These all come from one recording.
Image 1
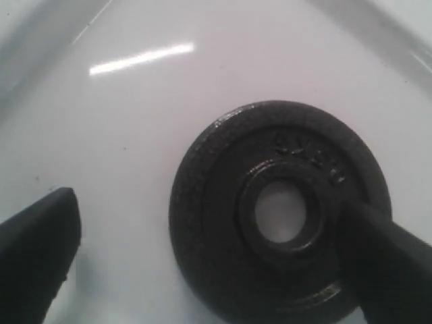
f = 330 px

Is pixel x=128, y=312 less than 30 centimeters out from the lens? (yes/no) yes
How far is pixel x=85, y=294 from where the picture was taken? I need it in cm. roughly 12.0 centimeters
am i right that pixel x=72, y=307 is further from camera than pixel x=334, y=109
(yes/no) no
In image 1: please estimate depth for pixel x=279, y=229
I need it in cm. roughly 13.0 centimeters
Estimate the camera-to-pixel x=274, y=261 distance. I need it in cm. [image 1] roughly 11.4 centimeters
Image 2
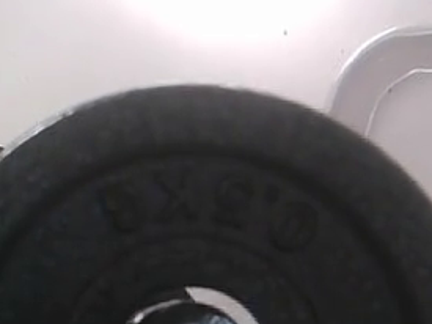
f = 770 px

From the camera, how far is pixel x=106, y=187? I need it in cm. roughly 10.3 centimeters
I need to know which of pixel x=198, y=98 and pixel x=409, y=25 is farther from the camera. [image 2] pixel x=409, y=25
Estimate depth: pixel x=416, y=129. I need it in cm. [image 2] roughly 29.5 centimeters
